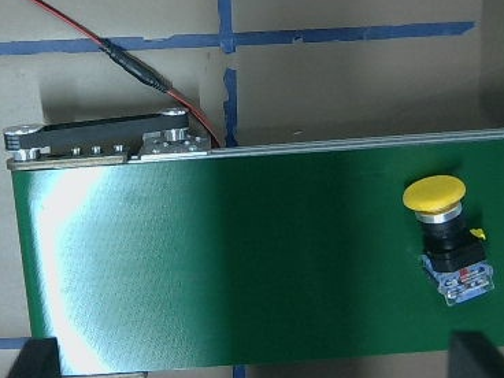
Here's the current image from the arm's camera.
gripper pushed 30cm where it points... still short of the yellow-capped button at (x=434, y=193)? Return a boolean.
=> false
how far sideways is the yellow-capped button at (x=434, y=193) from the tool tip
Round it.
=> Relative to the jaws, the side-to-side position of the yellow-capped button at (x=434, y=193) is 14cm right.
